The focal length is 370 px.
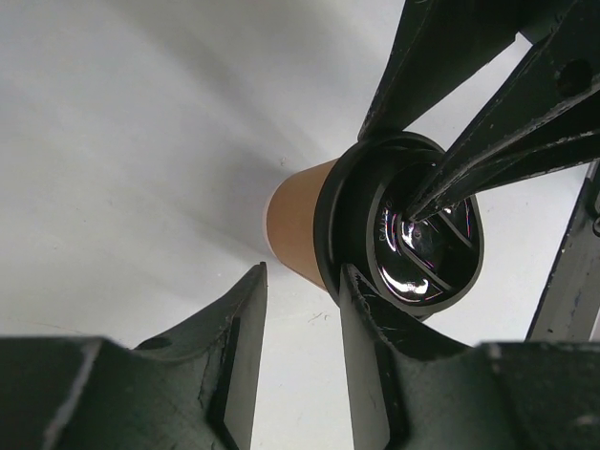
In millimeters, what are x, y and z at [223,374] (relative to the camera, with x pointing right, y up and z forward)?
(-15, -30, 75)

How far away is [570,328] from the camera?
1.395ft

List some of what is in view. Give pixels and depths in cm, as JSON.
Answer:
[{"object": "tan paper cup", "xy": [294, 225], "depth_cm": 18.9}]

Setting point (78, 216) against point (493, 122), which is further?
point (78, 216)

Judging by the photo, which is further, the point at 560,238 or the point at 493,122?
the point at 560,238

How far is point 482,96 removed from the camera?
1.095 feet

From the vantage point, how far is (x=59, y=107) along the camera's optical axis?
0.177 metres

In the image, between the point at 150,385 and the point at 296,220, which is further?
the point at 296,220

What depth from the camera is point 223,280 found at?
0.730ft

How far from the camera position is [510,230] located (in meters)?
0.366

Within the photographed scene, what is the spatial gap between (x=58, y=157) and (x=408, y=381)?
0.190m

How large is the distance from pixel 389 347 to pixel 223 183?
6.65 inches

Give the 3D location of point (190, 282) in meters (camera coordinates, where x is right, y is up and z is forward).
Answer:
(-0.062, -0.033, 0.213)

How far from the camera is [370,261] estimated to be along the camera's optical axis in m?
0.145

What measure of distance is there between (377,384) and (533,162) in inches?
4.57

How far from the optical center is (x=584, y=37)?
8.8 centimetres

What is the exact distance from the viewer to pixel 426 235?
0.162 metres

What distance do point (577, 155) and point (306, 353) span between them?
0.192 m
